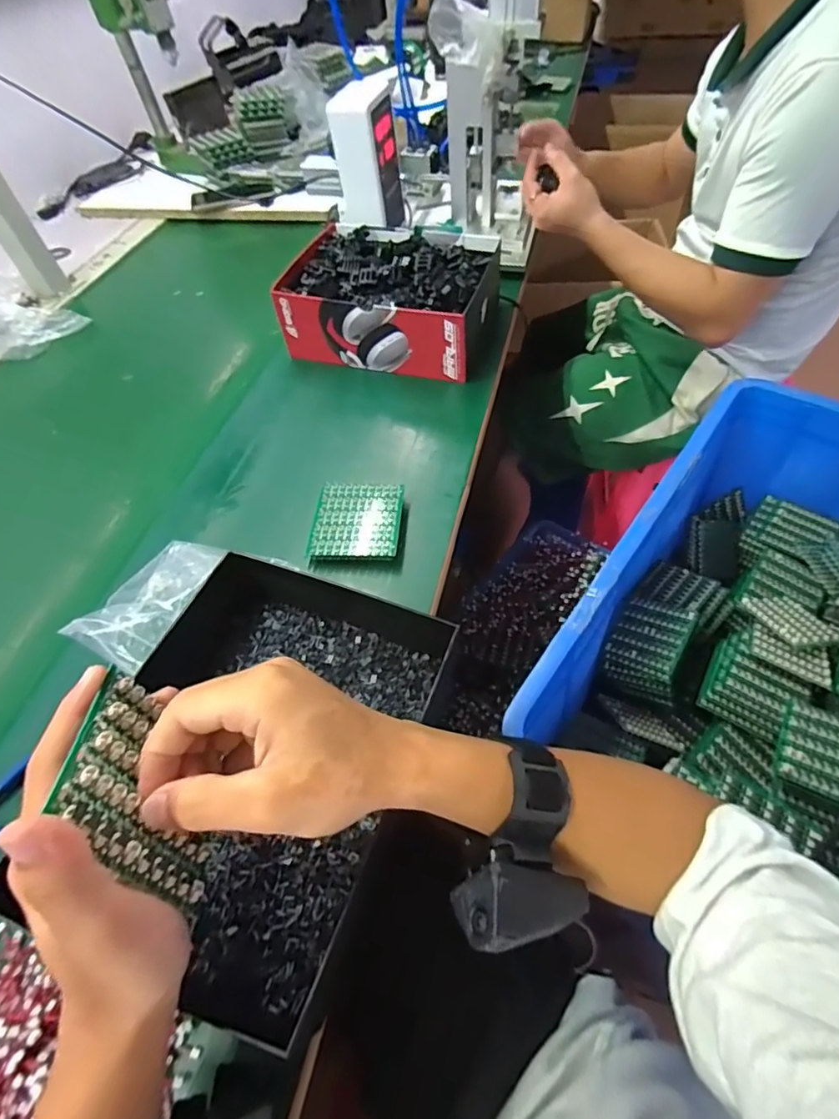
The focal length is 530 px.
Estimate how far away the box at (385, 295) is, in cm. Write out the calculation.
Edge pixels: (275, 283), (498, 314)
Actual size ≈ 28.7 cm
Apparent size = √((498 - 275)² + (314 - 283)²) = 225 px
Depth = focal length · actual size / apparent size = 530 · 28.7 / 225 = 67.6 cm
